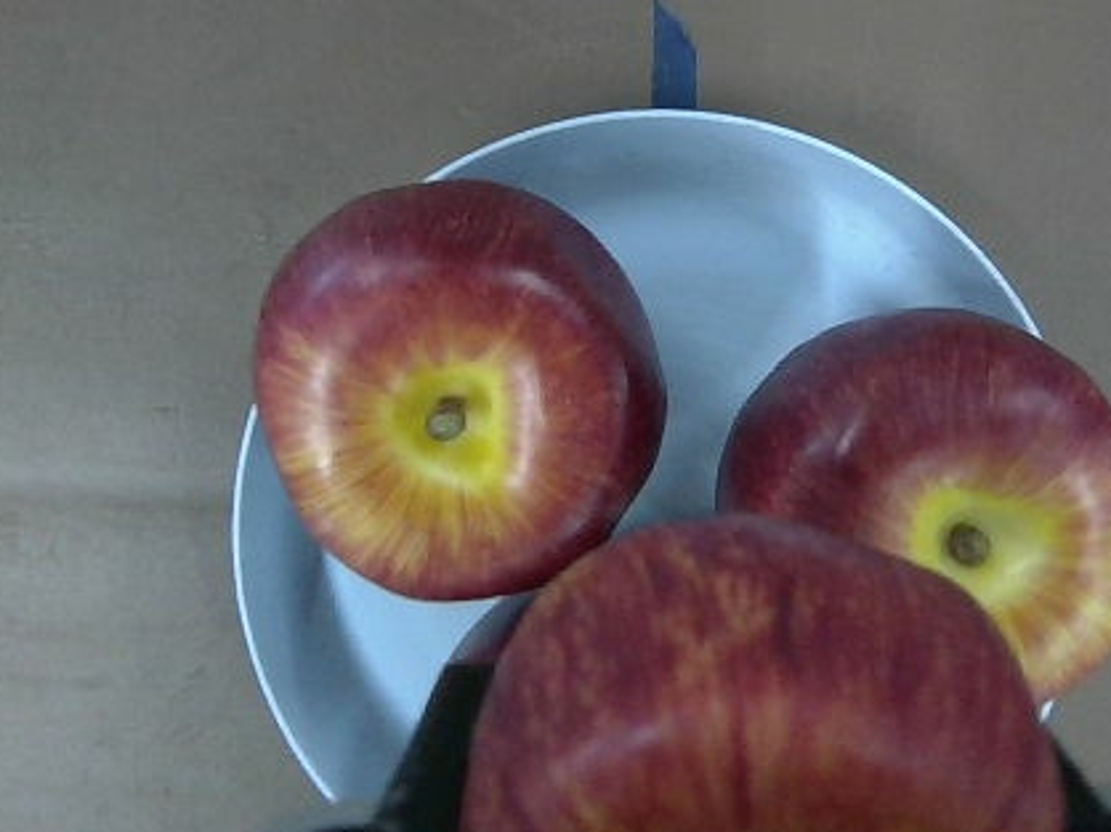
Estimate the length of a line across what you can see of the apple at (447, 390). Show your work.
Physical size ~ 6.9 cm
Edges: (273, 449), (646, 325)
Size in the image = sqrt((646 - 273)**2 + (449 - 325)**2) = 393 px
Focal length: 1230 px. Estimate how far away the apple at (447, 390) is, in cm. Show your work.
Depth = focal length * physical size / size in the image = 1230 * 6.9 / 393 = 21.6 cm
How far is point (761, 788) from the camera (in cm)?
10.5
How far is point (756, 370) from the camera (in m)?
0.277
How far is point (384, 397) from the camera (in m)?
0.210
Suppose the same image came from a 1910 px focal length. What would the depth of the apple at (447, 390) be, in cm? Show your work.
Depth = focal length * physical size / size in the image = 1910 * 6.9 / 393 = 33.5 cm
